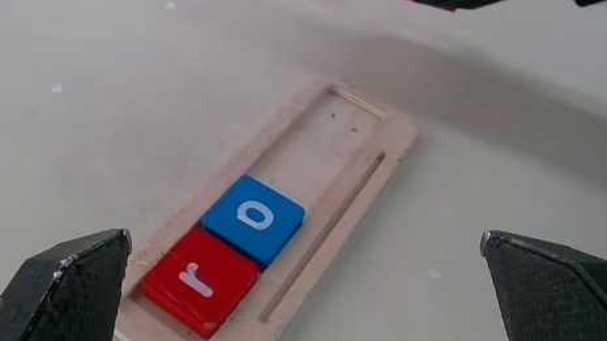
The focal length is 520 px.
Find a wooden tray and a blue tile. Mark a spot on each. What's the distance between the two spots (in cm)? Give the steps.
Wooden tray: pixel (332, 148), depth ~ 23.9 cm
Blue tile: pixel (253, 217), depth ~ 20.2 cm
Gap across the image ~ 4.8 cm
Depth gap = 23.9 - 20.2 = 3.7 cm
Straight-line distance = sqrt(gap across the image**2 + depth gap**2) = sqrt(4.8**2 + 3.7**2) = 6.1 cm
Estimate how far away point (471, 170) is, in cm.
24.7
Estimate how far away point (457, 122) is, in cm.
26.8
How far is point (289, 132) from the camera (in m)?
0.240
